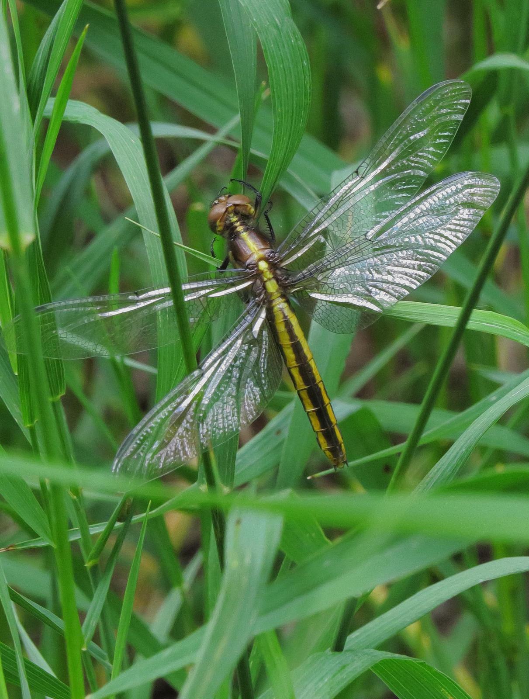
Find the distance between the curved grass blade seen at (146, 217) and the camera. roughly 4.9 inches
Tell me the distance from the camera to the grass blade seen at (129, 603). roughly 4.3 inches
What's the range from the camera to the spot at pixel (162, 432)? roughly 4.8 inches
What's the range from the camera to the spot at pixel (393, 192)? roughly 5.8 inches
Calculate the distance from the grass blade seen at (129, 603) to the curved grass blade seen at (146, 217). roughly 2.0 inches
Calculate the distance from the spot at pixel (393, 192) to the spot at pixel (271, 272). roughly 1.0 inches
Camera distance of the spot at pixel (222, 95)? roughly 6.4 inches
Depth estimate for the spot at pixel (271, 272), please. roughly 6.0 inches
